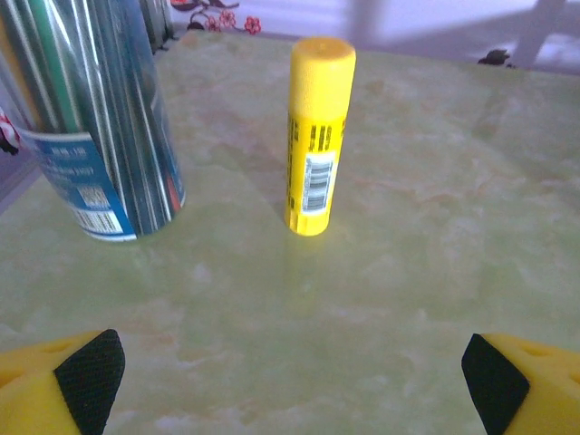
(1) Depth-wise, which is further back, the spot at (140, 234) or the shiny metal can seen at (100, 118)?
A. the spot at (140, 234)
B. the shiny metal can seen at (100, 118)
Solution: A
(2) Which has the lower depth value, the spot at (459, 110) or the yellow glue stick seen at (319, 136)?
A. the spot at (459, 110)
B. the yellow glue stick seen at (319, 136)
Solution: B
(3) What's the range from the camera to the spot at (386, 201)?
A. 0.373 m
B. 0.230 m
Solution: B
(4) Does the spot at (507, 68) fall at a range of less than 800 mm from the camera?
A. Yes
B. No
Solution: A
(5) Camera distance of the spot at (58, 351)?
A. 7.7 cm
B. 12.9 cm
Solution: A
